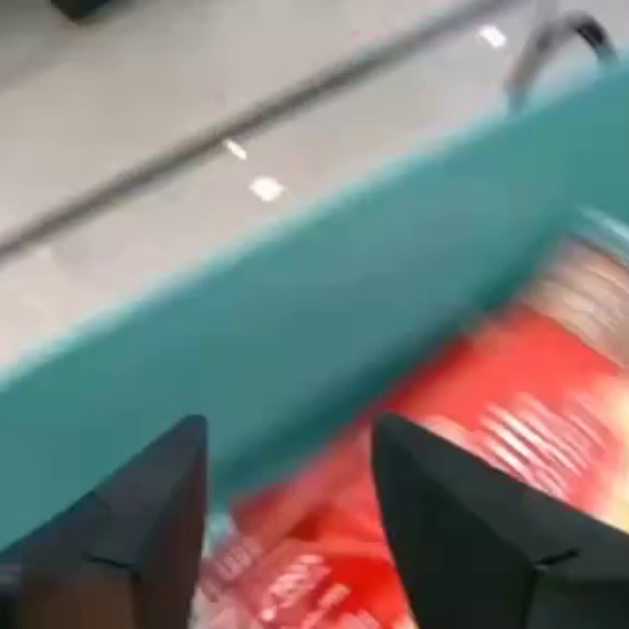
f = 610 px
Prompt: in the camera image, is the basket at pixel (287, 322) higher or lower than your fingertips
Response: The basket at pixel (287, 322) is higher in the camera image.

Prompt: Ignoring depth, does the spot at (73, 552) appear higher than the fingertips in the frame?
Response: No.

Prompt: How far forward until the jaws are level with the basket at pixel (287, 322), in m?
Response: About 0.076 meters along the axis.

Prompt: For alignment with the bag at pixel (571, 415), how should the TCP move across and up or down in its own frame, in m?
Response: It's 0.094 meters right and 0.029 meters down in the gripper's frame.

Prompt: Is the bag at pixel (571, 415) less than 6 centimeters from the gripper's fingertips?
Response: No.

